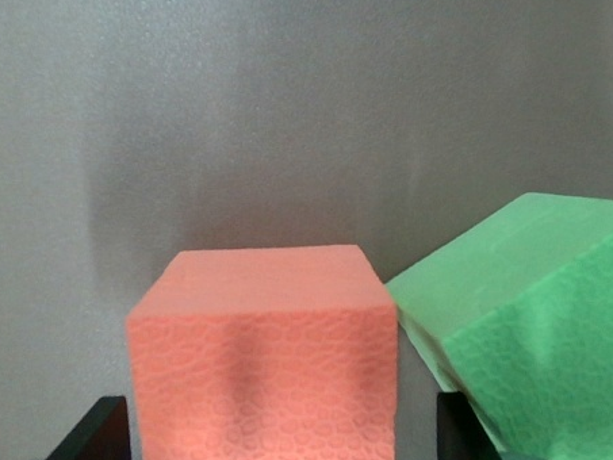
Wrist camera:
Is the red block at column 264, row 383 out of reach for the gripper fingertips if they can only go 9 centimetres in a straight line? Answer in JSON. -> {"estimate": false}
Is the straight-line separation between the green block at column 566, row 342 and the gripper's fingertips more than 6 centimetres? Answer in JSON. -> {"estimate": true}
